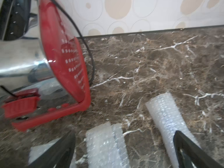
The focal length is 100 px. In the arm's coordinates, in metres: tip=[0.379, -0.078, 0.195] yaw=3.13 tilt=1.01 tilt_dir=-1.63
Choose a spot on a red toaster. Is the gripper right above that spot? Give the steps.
Red toaster: at (61, 53)
Going straight down, the gripper lands at: (120, 140)
Offset right in the image ≈ -0.103 m
Offset up in the image ≈ 0.115 m
Image right, in the arm's axes = (cos(yaw), sin(yaw)) = (cos(3.13), sin(3.13)) = (-1.000, 0.012)
Image up, in the arm's axes = (-sin(yaw), cos(yaw)) = (-0.012, -1.000)
Move = offset right · image right + offset up · image up = -0.103 · (-1.000, 0.012) + 0.115 · (-0.012, -1.000) = (0.102, -0.116) m
Goal = tip + move = (0.379, -0.078) + (0.102, -0.116) = (0.481, -0.194) m
Length of the move = √(0.102² + (-0.116)²) = 0.154 m
Lined up (within 0.02 m)? 0.154 ≥ 0.02, so no
